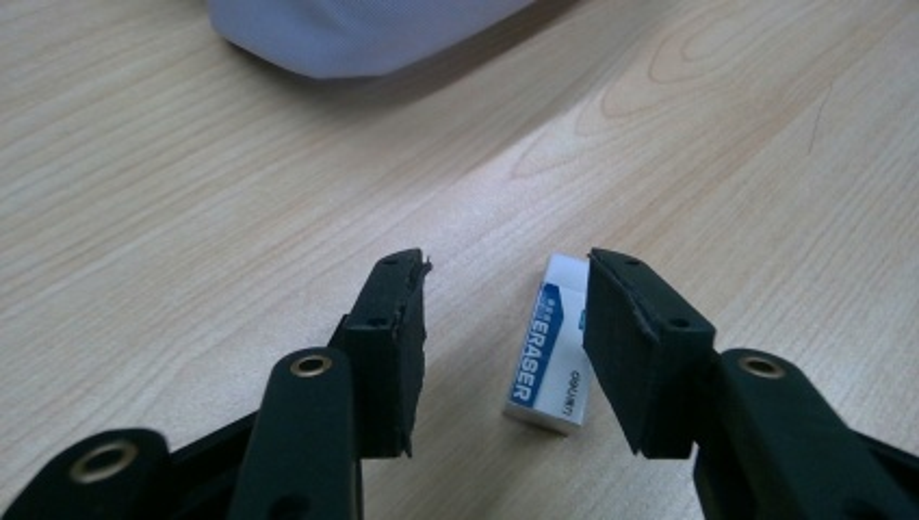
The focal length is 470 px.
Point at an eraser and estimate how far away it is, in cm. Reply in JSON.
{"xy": [549, 352], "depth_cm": 10.3}
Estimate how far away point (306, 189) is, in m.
0.15
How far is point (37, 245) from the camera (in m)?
0.13
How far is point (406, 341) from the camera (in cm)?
7.8
